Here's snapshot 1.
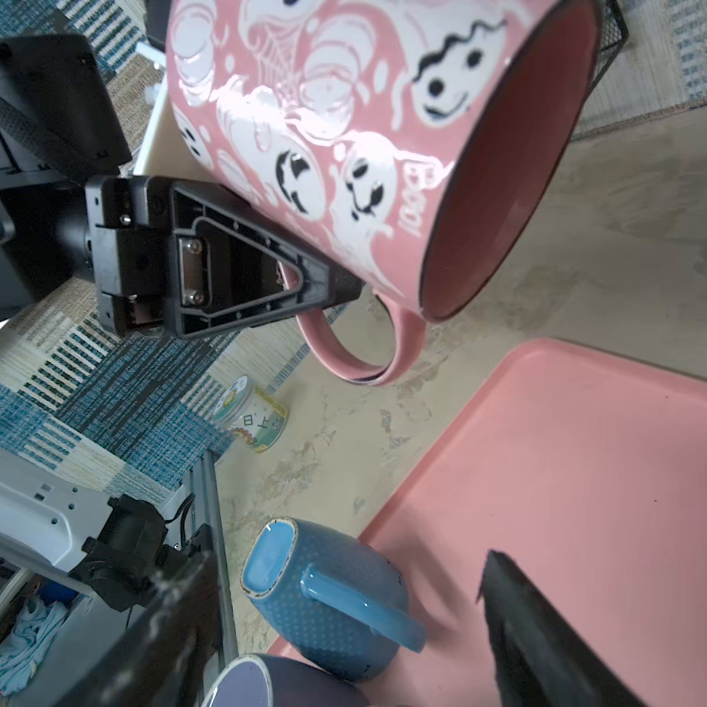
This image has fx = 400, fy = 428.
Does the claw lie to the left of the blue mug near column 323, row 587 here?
nope

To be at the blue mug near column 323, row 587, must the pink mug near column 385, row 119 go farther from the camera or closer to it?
farther

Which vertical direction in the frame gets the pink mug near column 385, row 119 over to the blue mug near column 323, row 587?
down

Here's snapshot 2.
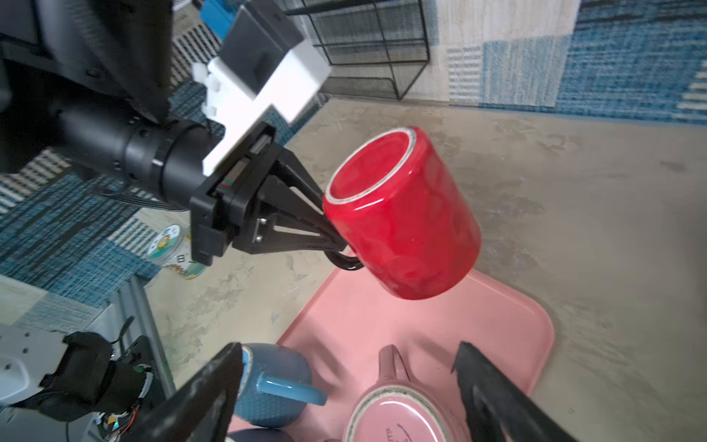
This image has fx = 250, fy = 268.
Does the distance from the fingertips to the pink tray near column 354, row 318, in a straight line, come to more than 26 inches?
nope

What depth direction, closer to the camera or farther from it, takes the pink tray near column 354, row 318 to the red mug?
closer

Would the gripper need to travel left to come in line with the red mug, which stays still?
nope

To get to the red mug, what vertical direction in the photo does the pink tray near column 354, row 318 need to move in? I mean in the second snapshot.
up

